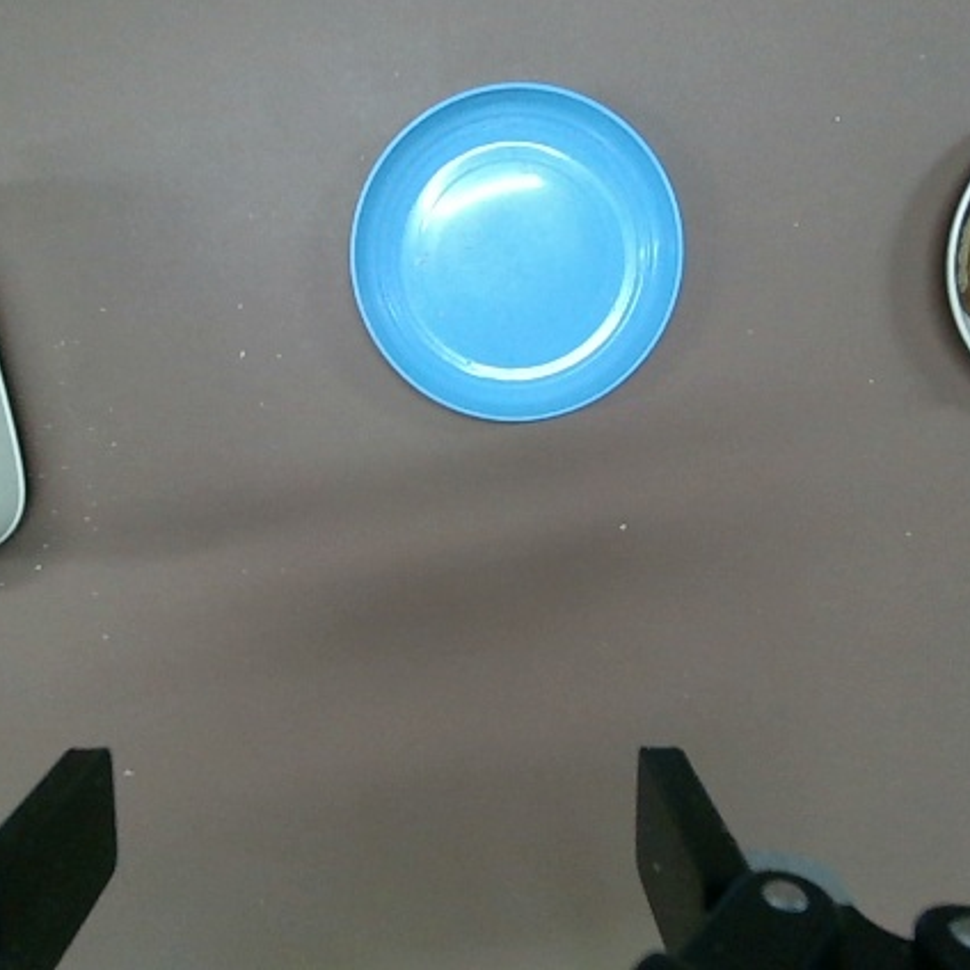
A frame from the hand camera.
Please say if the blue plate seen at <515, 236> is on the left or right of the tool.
Right, as far as I can tell.
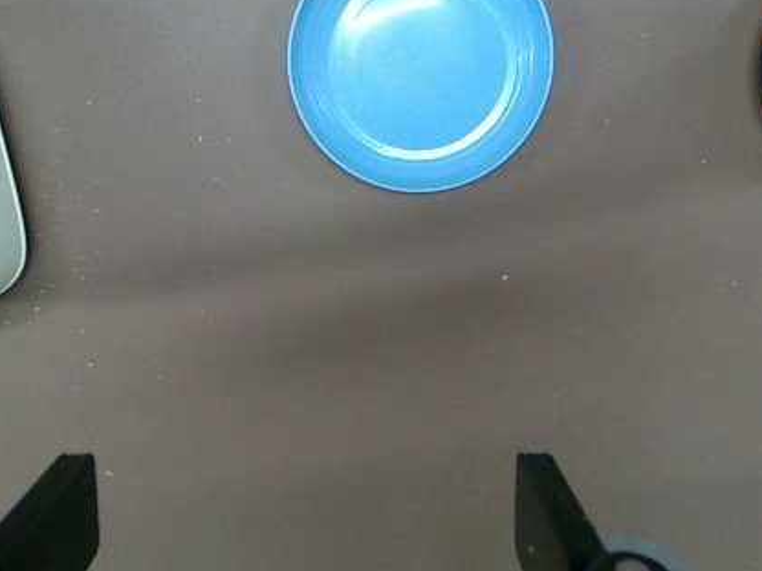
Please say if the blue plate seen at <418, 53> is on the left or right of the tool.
Right, as far as I can tell.
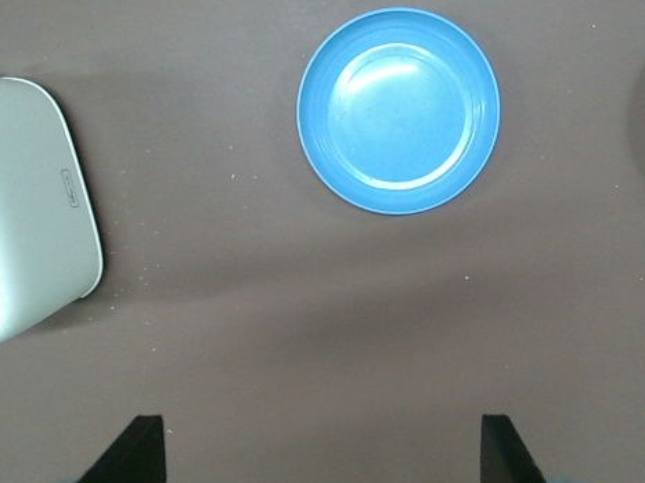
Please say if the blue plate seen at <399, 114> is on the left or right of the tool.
Right, as far as I can tell.
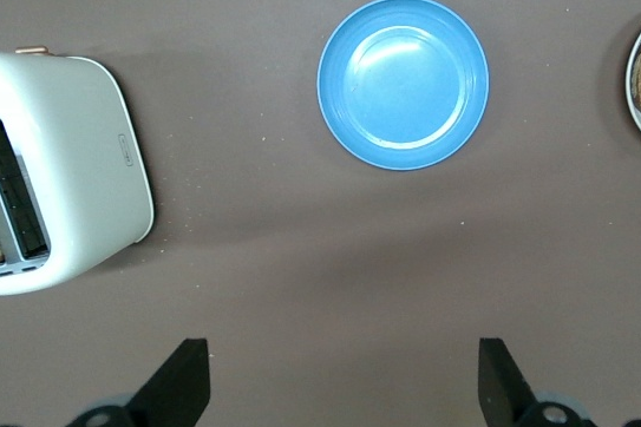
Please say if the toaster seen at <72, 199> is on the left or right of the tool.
Left, as far as I can tell.
